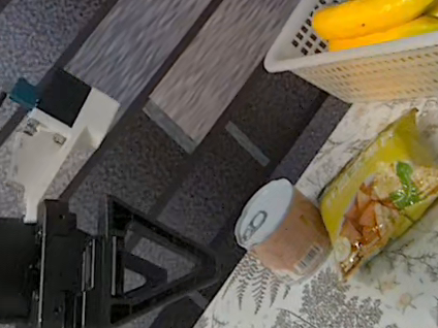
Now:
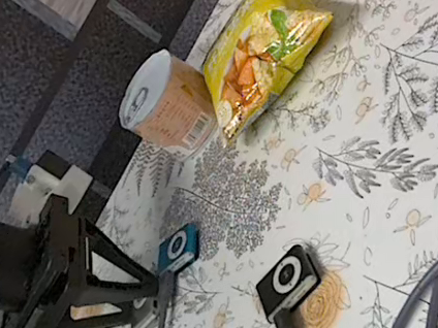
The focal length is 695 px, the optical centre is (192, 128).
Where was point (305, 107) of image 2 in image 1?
[422, 255]
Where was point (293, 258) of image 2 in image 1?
out of view
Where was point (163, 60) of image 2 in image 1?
[284, 189]
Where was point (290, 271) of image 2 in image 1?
out of view
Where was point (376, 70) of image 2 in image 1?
out of view
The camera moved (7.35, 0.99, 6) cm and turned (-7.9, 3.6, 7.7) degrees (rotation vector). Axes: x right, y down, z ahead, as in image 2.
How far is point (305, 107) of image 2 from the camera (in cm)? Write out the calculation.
Same point in image 1: (422, 255)
Lens distortion: small, but non-square pixels can throw off triangulation
Depth ≈ 52.7 cm
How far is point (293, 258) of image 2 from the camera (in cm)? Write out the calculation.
Same point in image 1: out of view, so can't triangulate
Depth ≈ 44.1 cm
